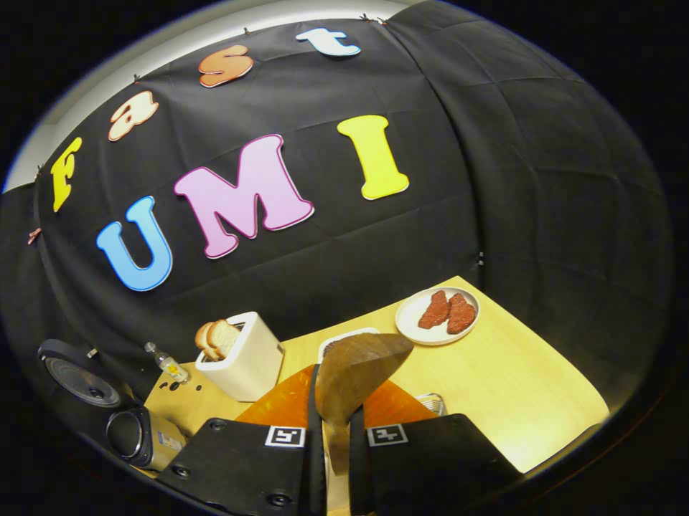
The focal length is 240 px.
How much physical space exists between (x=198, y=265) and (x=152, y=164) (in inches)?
16.67

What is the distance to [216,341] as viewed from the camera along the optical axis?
393mm

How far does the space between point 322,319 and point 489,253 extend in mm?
733

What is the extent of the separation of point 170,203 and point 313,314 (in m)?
0.624

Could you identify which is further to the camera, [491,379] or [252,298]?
[252,298]

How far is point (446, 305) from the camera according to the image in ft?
1.703

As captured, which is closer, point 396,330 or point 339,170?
point 396,330

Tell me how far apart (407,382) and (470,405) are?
0.143 m

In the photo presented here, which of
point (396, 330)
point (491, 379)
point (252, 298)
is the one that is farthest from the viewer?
point (252, 298)

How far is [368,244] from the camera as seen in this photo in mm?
734

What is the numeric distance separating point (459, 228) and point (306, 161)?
2.059 ft

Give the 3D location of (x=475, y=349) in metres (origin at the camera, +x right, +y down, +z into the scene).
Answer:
(0.269, 0.207, 0.377)

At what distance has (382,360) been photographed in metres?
0.068

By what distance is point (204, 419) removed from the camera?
14.48 inches

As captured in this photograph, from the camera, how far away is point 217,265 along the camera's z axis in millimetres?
621

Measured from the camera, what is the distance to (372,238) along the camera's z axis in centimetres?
73.2

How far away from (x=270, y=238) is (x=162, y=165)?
1.517 ft

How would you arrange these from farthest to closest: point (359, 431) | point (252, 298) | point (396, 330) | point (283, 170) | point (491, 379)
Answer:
1. point (252, 298)
2. point (283, 170)
3. point (396, 330)
4. point (491, 379)
5. point (359, 431)

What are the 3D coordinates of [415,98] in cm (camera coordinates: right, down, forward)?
(28.5, -70.6, 65.4)

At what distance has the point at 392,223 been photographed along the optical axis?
0.740 metres

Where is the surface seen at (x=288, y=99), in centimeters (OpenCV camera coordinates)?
(-17.1, -57.8, 55.2)

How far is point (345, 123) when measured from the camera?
2.033 feet

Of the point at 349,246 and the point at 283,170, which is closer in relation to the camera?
the point at 283,170
